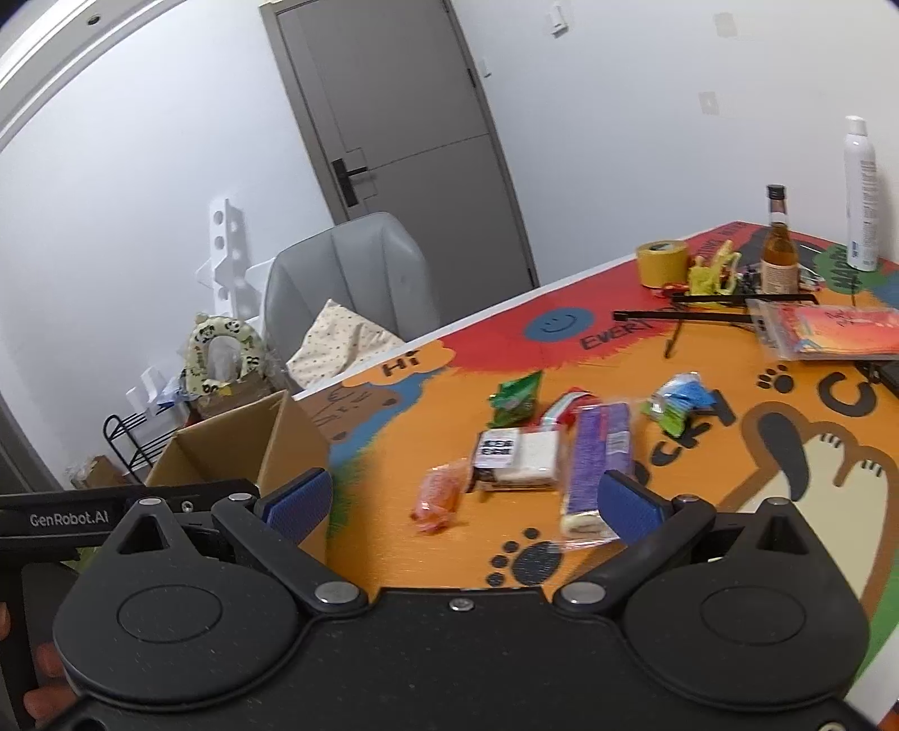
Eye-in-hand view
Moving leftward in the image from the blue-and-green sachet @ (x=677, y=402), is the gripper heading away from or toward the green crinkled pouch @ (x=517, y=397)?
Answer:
Toward
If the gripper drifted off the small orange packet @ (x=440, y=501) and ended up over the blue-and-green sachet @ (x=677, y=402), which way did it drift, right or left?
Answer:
Right
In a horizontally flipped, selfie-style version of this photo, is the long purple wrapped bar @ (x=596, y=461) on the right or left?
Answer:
Left
